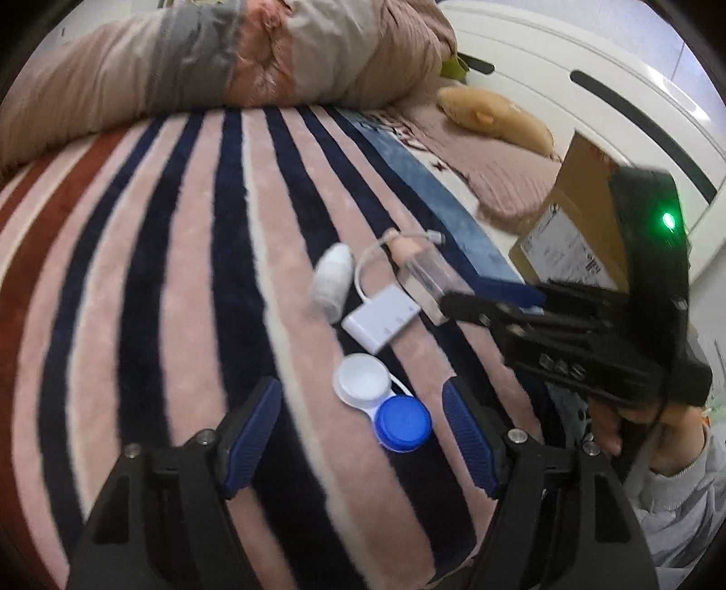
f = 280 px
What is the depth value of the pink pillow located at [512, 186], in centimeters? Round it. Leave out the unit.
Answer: 32
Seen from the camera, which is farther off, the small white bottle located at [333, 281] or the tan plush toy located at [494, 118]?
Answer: tan plush toy
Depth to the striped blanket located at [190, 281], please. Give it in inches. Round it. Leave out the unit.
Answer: 6
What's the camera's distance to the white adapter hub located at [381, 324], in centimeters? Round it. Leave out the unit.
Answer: 17
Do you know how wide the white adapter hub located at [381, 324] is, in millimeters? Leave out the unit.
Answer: 30
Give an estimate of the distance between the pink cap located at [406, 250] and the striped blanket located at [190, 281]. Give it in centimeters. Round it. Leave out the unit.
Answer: 16
